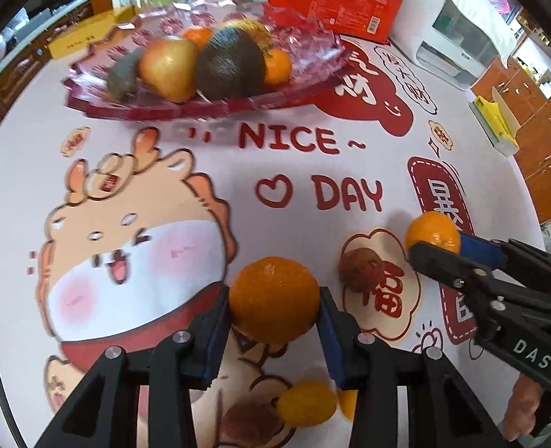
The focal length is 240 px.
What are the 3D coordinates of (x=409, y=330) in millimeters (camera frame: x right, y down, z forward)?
(112, 86, 156)

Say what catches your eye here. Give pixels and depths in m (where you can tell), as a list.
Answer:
- avocado (230, 66): 0.142 m
- pear (168, 68): 0.144 m
- white appliance (458, 39)
- pink glass tray (302, 89)
- brown round fruit (359, 269): 0.142 m
- orange (273, 305): 0.097 m

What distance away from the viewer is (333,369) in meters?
0.073

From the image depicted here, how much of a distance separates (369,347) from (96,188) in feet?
0.707

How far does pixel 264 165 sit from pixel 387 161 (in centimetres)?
12.9

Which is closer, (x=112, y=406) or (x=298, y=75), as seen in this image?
(x=112, y=406)

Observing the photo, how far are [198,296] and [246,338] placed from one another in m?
0.041

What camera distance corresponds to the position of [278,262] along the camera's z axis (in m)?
0.108

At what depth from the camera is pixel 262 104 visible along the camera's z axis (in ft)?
0.397

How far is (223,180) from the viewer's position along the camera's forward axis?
175mm

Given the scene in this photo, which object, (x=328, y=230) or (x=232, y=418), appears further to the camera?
(x=328, y=230)

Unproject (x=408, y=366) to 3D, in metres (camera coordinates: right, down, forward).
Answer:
(0.048, 0.050, 0.062)

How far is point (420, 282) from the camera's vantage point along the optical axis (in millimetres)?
174

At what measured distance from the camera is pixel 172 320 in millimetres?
132

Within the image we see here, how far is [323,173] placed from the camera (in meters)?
0.195

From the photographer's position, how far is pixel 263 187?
0.179 m

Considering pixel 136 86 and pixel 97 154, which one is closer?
pixel 136 86

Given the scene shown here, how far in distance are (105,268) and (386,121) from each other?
0.322 meters
